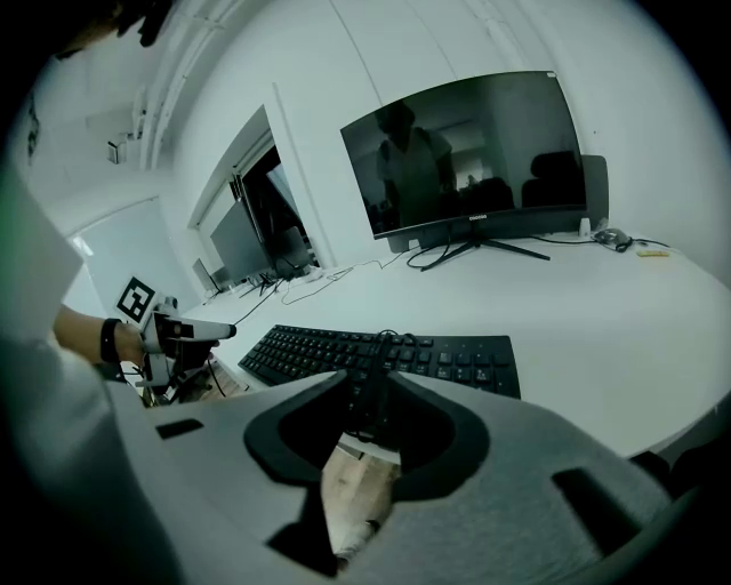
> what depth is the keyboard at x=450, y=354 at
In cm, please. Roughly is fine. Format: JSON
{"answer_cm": 17}
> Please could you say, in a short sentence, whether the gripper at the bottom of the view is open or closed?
The gripper looks open, with a gap between its jaws.
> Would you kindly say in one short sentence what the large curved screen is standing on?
The large curved screen is standing on the white desk.
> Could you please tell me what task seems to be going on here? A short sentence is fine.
Someone seems to be using hand-held grippers to handle a keyboard or its cable at a desk.
